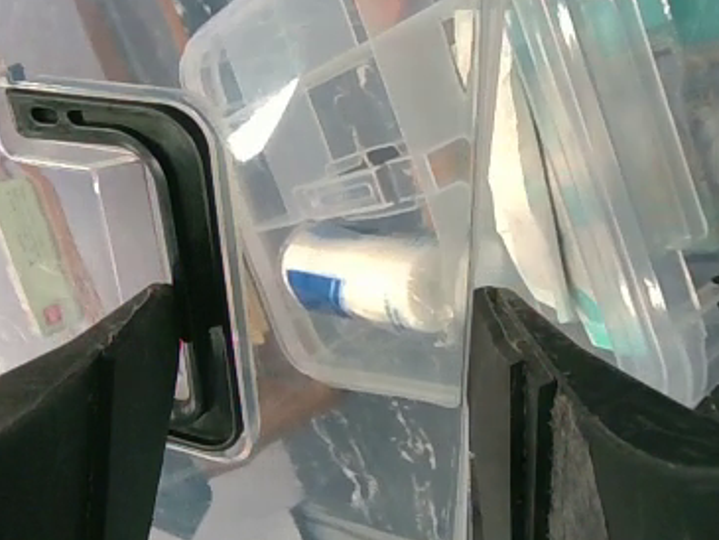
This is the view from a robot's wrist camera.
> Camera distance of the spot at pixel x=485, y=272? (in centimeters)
23.8 cm
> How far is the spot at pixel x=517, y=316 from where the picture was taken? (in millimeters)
124 mm
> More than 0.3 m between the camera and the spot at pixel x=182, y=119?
No
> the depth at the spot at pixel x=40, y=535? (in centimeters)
7.8 cm
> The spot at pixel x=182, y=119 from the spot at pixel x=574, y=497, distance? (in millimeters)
97 mm
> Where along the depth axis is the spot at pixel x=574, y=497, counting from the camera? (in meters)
0.079 m
